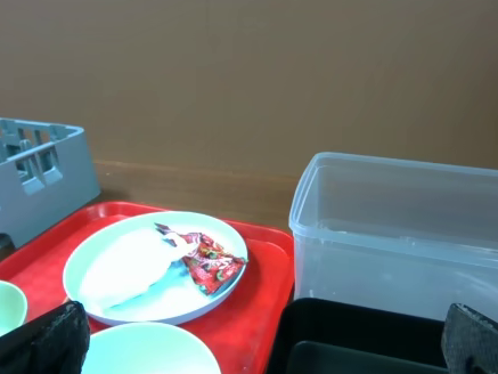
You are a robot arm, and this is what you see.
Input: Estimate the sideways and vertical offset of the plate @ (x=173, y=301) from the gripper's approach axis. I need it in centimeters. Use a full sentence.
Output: It's 8.8 centimeters left and 17.4 centimeters down in the gripper's frame.
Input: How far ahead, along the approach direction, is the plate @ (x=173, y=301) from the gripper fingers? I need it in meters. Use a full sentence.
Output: For the fingertips to be even with the plate @ (x=173, y=301), the arm must advance 0.200 meters.
